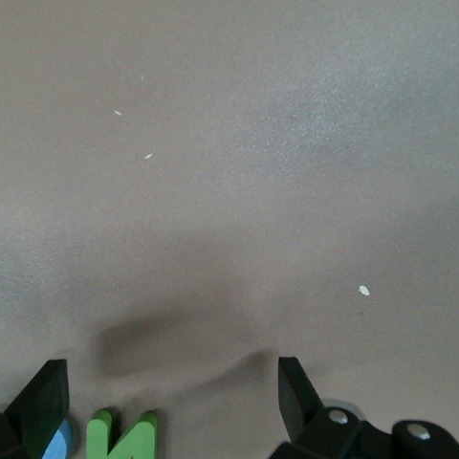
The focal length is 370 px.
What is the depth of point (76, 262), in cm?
16.1
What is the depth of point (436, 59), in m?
0.15
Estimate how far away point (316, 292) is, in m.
0.16
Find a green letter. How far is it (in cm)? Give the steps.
Location: (136, 444)
Opposite edges: (86, 434), (156, 434)
Size in pixels = 156 − 86 = 70 px
Actual size ≈ 3.0 cm
Distance from the camera = focal length × actual size / size in pixels = 370 × 3.0 / 70 = 15.9 cm
